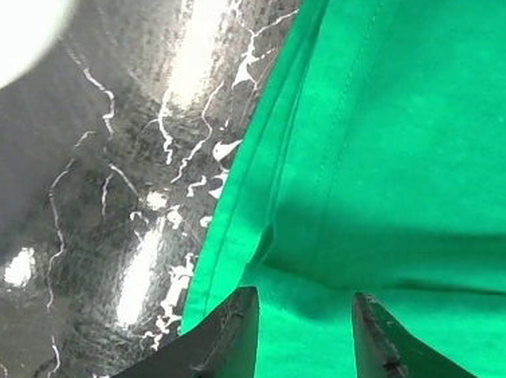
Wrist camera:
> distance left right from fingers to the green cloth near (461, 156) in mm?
56 to the right
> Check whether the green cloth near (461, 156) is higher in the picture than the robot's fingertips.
yes
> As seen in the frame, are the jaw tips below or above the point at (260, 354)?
above
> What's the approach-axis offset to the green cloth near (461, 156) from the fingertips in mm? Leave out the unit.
63
